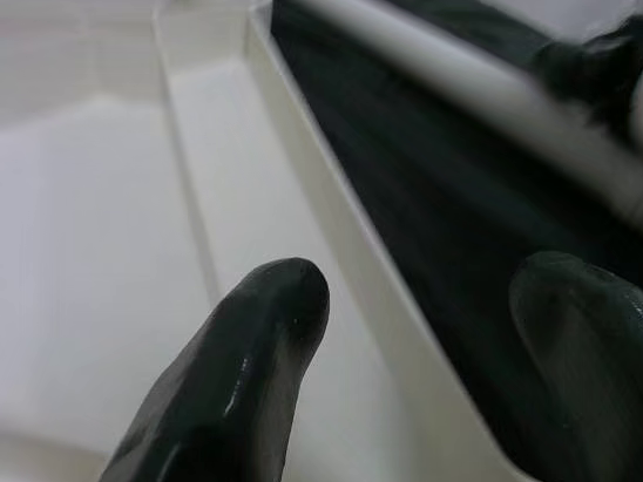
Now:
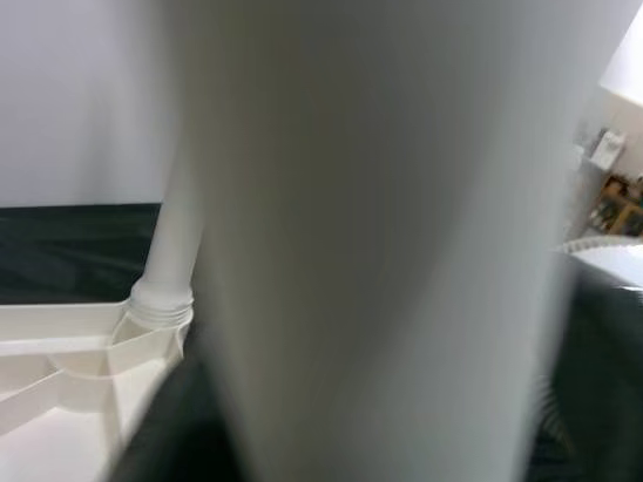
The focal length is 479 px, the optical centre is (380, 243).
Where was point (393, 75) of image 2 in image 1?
out of view
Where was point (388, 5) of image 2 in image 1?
out of view
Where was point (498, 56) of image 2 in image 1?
out of view
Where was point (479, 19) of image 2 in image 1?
out of view
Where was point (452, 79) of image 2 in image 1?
out of view
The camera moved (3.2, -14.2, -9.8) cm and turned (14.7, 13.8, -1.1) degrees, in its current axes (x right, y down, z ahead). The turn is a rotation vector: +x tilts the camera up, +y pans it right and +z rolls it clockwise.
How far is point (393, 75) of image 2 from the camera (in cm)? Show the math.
In image 1: out of view, so can't triangulate
Depth ≈ 4.9 cm
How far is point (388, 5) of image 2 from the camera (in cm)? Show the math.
In image 1: out of view, so can't triangulate
Depth ≈ 4.8 cm
